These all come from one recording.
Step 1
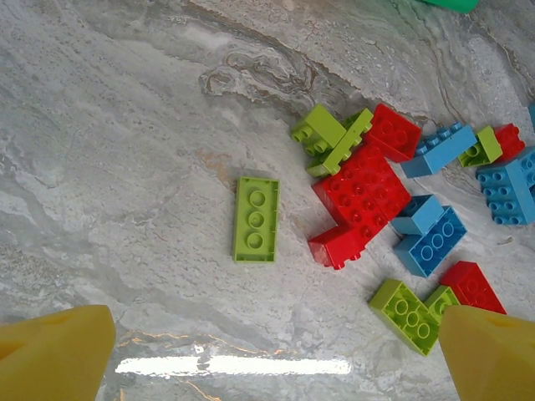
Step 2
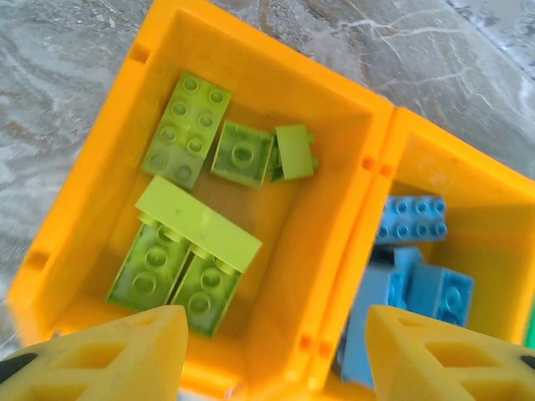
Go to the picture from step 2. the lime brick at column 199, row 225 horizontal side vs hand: left
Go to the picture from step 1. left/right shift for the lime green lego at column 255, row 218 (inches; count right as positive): -0.6
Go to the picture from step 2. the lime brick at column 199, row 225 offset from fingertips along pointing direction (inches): 3.0
